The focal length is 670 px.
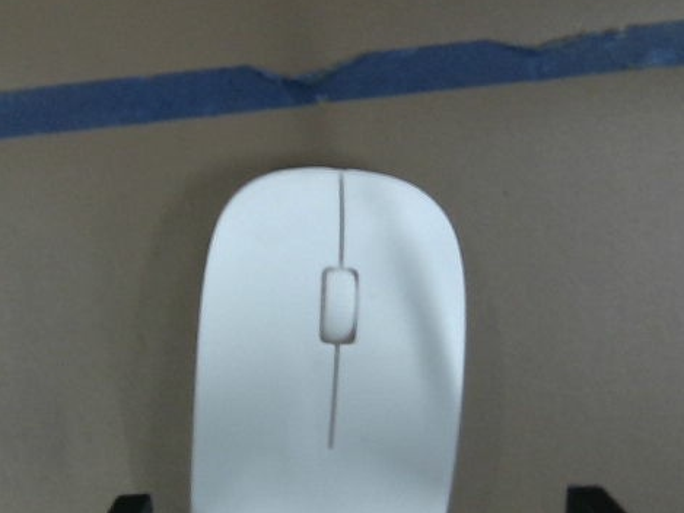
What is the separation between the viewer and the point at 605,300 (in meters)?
0.171

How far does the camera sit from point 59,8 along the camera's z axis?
138 mm

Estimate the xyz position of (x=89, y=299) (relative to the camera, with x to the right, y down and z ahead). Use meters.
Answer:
(-0.058, 0.010, 0.153)

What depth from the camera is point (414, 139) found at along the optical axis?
0.155 m

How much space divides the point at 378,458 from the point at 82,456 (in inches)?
2.87

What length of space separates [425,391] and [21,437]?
97 millimetres

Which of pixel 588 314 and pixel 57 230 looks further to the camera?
pixel 588 314

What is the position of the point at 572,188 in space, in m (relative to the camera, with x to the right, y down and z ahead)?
(0.055, -0.016, 0.163)

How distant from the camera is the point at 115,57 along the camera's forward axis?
142mm

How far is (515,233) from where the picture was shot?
16.3cm

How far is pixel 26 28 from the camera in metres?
0.138

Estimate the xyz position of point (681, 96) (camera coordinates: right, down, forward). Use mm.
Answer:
(79, -37, 161)

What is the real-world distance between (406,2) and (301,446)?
0.325 ft

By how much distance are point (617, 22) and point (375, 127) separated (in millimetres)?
60

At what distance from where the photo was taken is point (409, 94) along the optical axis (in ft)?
0.500

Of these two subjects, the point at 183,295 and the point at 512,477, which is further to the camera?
the point at 512,477

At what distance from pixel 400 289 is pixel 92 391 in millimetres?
78

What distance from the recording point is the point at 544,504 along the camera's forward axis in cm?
18.2

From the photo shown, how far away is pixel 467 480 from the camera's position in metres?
0.177

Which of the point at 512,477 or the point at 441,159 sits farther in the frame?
the point at 512,477

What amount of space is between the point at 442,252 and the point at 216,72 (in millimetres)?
62
